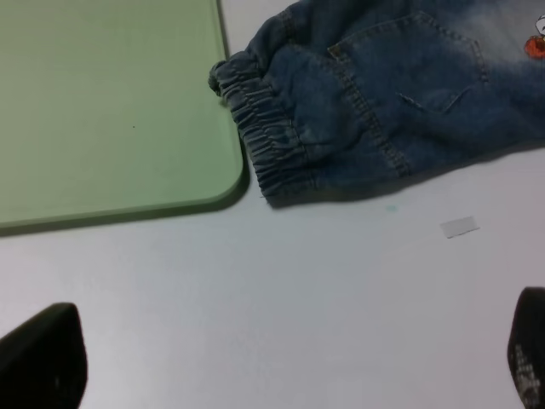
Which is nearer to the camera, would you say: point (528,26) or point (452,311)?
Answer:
Point (452,311)
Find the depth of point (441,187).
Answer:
Around 16.7in
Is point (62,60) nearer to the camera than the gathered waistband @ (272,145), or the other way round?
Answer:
The gathered waistband @ (272,145)
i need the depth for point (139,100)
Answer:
Around 17.6in
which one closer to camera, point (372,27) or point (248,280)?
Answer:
Point (248,280)
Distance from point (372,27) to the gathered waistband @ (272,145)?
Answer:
Around 6.8in
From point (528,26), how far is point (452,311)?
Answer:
Around 12.3in
